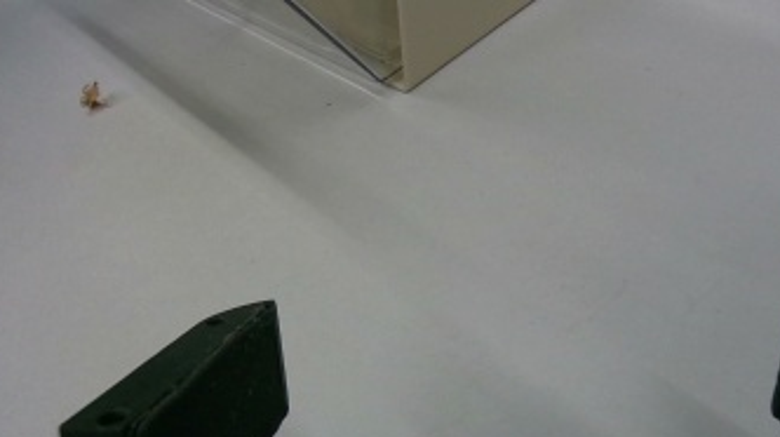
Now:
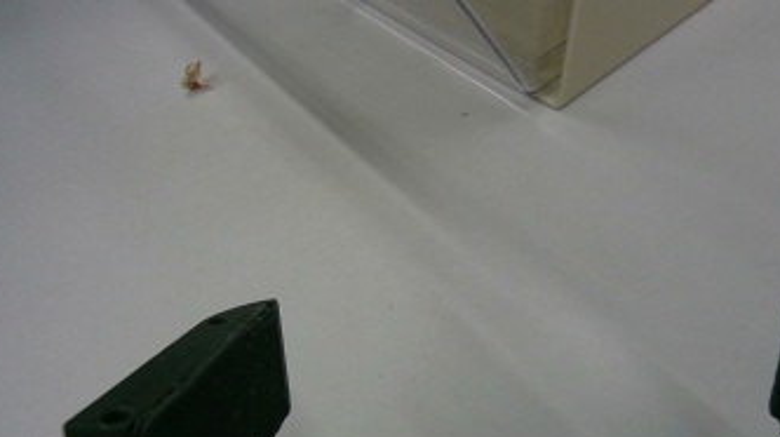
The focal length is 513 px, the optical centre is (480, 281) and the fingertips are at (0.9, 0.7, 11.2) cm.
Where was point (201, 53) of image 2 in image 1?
[96, 74]
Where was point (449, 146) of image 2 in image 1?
[315, 132]
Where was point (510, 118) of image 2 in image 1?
[367, 104]
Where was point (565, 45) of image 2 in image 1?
[400, 38]
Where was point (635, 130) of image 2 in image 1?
[471, 102]
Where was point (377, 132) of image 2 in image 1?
[256, 129]
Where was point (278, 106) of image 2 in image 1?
[169, 115]
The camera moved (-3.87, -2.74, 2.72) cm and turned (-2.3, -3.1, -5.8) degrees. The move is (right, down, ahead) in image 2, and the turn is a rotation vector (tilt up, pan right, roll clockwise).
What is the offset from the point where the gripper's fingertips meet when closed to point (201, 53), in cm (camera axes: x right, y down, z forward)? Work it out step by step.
Match in image 1: (96, 74)
Lens distortion: small
Corrected for the turn = (96, 74) rotated by (2.3, 3.1, 5.8) degrees = (154, 22)
Parallax in x = 154 - 201 = -47 px
Pixels from centre = 154 - 480 = -326 px
Depth = (focal length * move right - pixels from centre * move ahead) / parallax = (513 * (-3.87) - (-326) * 2.72) / (-47) = (-1985.31 - (-886.72)) / (-47) = -1098.59 / (-47) = 23.4 cm
Right of the camera ~ -12.9 cm
Down from the camera ~ -10.5 cm
Offset = (right, down, depth) - fingertips = (-12.9, -10.5, 23.4) - (0.9, 0.7, 11.2) = (-13.8, -11.2, 12.2) cm
If I closed now, would that point be between the fingertips? no
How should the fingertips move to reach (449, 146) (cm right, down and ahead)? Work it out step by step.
Match in image 1: (315, 132)
Lens distortion: small
Corrected for the turn = (315, 132) rotated by (2.3, 3.1, 5.8) degrees = (360, 97)
Parallax in x = 360 - 449 = -89 px
Pixels from centre = 360 - 480 = -120 px
Depth = (focal length * move right - pixels from centre * move ahead) / parallax = (513 * (-3.87) - (-120) * 2.72) / (-89) = (-1985.31 - (-326.4)) / (-89) = -1658.91 / (-89) = 18.6 cm
Right of the camera = (x - centre x) * depth / focal length = (449 - 480) * 18.6 / 513 = -1.1 cm
Down from the camera = (y - centre y) * depth / focal length = (146 - 281) * 18.6 / 513 = -4.9 cm
Offset = (right, down, depth) - fingertips = (-1.1, -4.9, 18.6) - (0.9, 0.7, 11.2) = (-2.0, -5.6, 7.4) cm
If I closed now, would that point be between the fingertips? no
